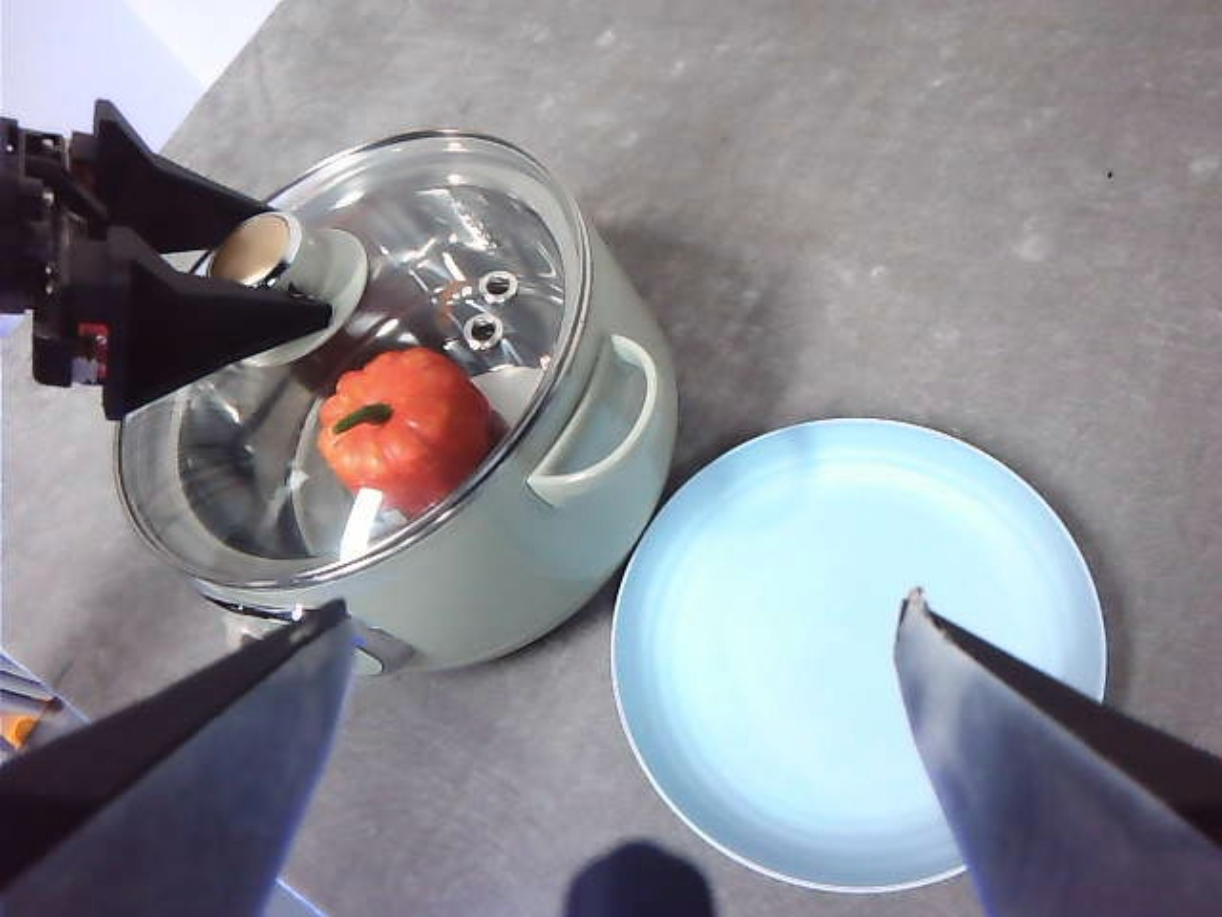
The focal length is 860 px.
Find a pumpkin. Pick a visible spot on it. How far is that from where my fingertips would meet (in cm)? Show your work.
Where the fingertips would meet: at (625, 622), depth: about 13.4 cm
Pumpkin: at (403, 425), depth: about 39.4 cm
Forward = object depth - fingertip depth = 39.4 - 13.4 = 26.0 cm
Right of the fingertips: about -10.2 cm
Down from the fingertips: about -4.0 cm
Total distance = sqrt(forward^2 + right^2 + down^2) = sqrt(26.0^2 + (-10.2)^2 + (-4.0)^2) = 28.2 cm
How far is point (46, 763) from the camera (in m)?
0.081
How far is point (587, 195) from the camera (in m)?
0.575
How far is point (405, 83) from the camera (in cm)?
72.4
